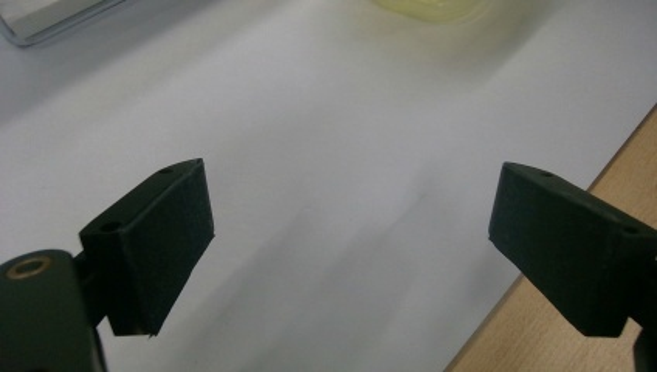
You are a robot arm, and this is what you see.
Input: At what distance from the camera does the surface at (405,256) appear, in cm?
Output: It's 12.7 centimetres away.
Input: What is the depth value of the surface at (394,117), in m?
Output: About 0.157 metres from the camera.
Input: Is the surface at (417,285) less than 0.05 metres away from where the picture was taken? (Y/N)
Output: N
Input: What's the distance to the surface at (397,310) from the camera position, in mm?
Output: 118 millimetres or so.
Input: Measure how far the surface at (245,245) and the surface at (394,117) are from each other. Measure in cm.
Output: Estimated: 8.8 centimetres.
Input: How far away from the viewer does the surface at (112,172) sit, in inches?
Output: Maybe 5.8 inches.
